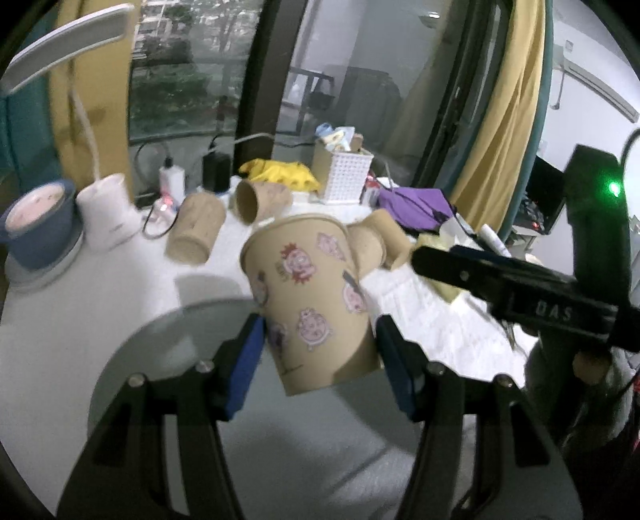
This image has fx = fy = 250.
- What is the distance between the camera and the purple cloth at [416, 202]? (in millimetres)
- 526 millimetres
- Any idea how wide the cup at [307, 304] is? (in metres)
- 0.049 metres
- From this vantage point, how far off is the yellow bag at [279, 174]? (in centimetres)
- 42.4 centimetres
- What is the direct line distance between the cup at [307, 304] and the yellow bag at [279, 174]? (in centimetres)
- 36.9 centimetres
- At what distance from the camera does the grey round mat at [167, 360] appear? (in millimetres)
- 186 millimetres
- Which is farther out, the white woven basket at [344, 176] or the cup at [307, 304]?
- the white woven basket
